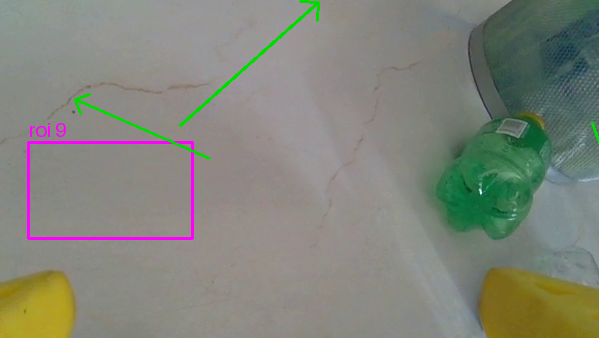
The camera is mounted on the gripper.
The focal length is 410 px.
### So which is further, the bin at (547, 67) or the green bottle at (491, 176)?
the bin

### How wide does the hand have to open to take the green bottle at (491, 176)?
60 millimeters

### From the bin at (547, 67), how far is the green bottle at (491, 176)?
171 millimeters

